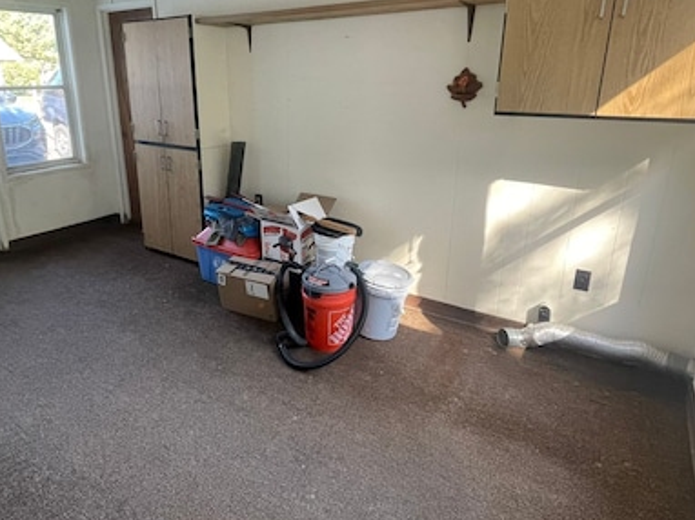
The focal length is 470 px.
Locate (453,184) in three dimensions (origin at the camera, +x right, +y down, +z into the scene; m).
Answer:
(0.64, -0.49, 2.96)

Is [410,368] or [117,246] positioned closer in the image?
[410,368]

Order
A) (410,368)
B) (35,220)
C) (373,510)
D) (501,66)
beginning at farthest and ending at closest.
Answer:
(35,220) → (410,368) → (501,66) → (373,510)

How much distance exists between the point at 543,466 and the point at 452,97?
6.45ft

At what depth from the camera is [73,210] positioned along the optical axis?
14.9 ft

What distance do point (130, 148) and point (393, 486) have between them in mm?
4330

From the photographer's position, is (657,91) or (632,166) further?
(632,166)

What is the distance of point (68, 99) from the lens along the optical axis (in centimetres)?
425

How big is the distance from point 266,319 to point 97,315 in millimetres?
1168

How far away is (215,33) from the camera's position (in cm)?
346

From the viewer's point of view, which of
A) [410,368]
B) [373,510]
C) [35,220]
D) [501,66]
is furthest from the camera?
[35,220]

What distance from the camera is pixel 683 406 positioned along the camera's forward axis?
2.48 meters

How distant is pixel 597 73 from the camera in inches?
82.7

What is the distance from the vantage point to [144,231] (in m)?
4.20

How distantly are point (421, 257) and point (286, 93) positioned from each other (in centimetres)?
156

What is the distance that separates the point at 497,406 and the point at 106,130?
4465 mm

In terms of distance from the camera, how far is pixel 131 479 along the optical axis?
1874 millimetres

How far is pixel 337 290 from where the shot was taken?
257 centimetres

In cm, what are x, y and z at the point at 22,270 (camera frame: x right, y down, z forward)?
(-276, 7, 371)

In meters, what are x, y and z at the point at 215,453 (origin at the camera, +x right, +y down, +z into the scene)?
(-0.58, 0.82, 2.03)

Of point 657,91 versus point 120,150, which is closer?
point 657,91

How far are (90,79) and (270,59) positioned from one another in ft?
7.28

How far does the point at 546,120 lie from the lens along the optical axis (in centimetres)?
260
